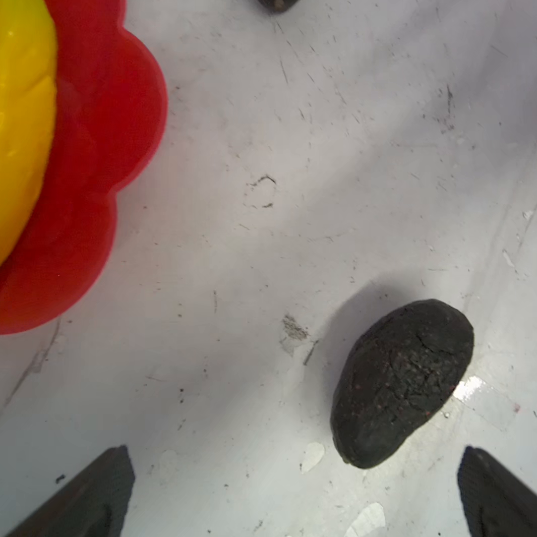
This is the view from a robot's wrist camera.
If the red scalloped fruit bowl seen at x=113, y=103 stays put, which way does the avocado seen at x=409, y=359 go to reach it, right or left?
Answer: Left
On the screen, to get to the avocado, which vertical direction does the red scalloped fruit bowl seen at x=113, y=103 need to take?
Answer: Down
